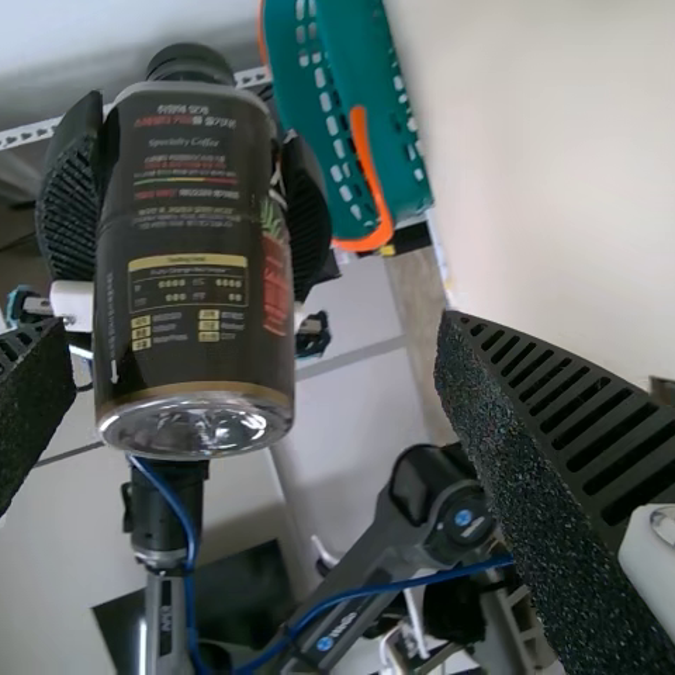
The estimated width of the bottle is 6.0 centimetres.
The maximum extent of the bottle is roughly 12.7 centimetres.
